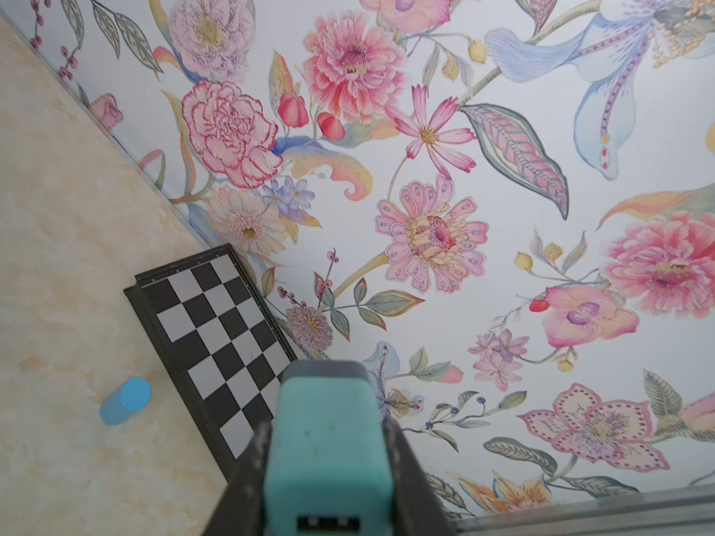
How far would I have to move to get from the surface at (519, 240) to the surface at (406, 239) in a straight line? (in cm) Tell me briefly.
Answer: I get 13.6 cm.
Camera-wise, the surface at (438, 389) or the surface at (142, 31), which is closer? Tell me briefly.
Answer: The surface at (142, 31), I think.
What is the distance between the camera and the surface at (700, 407)? (in cm) Tell me briefly.
Answer: It's roughly 50.8 cm from the lens.
What's the camera's distance to the surface at (677, 399)? (in cm) Tell me briefly.
Answer: It's 51.0 cm away.
what is distance of the surface at (519, 240) to the camera
(in cm) Tell me briefly.
Answer: Roughly 46.0 cm.
Less than 25 cm between the lens and the surface at (204, 354)? (yes/no)
Answer: No
Is the gap between the camera and the surface at (406, 239) smaller than 30 cm? (yes/no)
Answer: No
